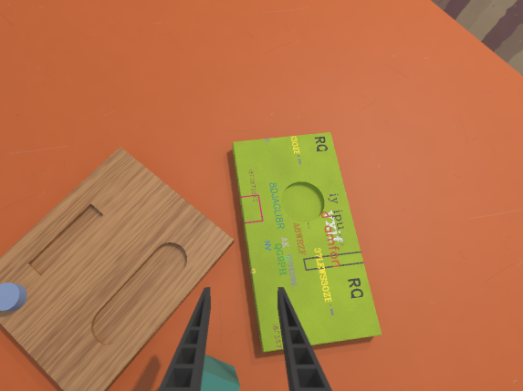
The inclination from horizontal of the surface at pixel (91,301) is 0°.
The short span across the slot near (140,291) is 1 in.
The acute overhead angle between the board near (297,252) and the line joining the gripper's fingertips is 83°.
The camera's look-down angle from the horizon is 68°.
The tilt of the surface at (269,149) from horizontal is 0°.
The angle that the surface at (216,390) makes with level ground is 0°.
